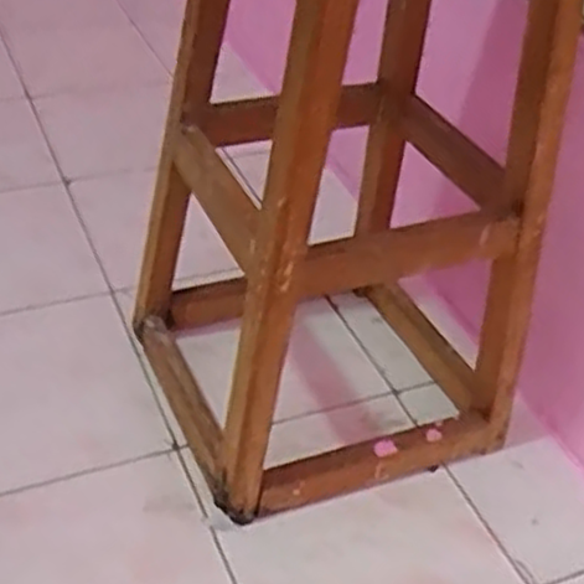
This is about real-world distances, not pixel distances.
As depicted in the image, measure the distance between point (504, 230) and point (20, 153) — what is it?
86.8cm

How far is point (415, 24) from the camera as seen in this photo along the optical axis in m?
1.01

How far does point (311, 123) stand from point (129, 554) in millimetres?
502

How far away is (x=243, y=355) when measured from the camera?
0.88m

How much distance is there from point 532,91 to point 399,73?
0.27 metres

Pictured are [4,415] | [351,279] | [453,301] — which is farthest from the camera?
[453,301]

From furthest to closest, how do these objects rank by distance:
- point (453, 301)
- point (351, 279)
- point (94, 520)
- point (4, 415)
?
point (453, 301), point (4, 415), point (94, 520), point (351, 279)

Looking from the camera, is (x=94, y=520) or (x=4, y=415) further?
(x=4, y=415)

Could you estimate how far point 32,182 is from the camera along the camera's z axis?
4.664 ft

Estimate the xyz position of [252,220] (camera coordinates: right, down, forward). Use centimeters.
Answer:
(-3.6, -6.6, 81.5)

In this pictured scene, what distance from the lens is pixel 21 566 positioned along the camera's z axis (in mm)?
911

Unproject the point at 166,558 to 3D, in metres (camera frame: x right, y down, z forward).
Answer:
(-0.131, 0.278, 0.947)

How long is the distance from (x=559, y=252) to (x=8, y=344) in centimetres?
71.9

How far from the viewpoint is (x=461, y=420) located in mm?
1092

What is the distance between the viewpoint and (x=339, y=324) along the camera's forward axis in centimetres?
128.8

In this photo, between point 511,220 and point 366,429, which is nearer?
point 511,220

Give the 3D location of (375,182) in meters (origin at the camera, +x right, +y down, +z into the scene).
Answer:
(0.109, -0.144, 1.178)

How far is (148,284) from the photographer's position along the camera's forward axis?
1.11 metres

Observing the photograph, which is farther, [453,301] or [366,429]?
[453,301]

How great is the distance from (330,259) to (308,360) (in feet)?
1.20

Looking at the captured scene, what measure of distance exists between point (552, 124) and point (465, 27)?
0.33 m

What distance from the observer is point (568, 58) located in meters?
0.80

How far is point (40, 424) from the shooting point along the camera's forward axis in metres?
1.12
